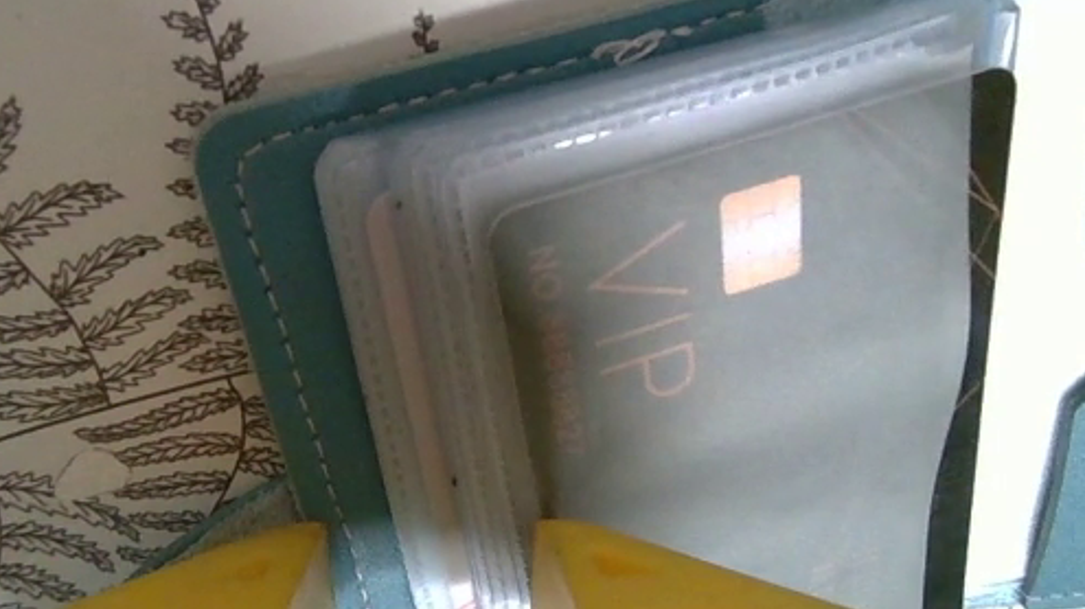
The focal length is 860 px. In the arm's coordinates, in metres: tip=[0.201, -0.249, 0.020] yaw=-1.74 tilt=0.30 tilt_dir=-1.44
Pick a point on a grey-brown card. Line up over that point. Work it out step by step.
Grey-brown card: at (739, 355)
Going straight down, the gripper lands at: (433, 558)
Gap right in the image ≈ 0.032 m
Gap up in the image ≈ 0.023 m
Image right, in the arm's axes = (cos(yaw), sin(yaw)) = (cos(-1.74), sin(-1.74)) = (-0.168, -0.986)
Image up, in the arm's axes = (-sin(yaw), cos(yaw)) = (0.986, -0.168)
Move = gap right × image right + gap up × image up = 0.032 × (-0.168, -0.986) + 0.023 × (0.986, -0.168) = (0.017, -0.035) m
Goal = tip + move = (0.201, -0.249) + (0.017, -0.035) = (0.218, -0.284) m
Length of the move = √(0.017² + (-0.035)²) = 0.039 m
Lined up before the move (within 0.02 m)? 0.039 ≥ 0.02, so no
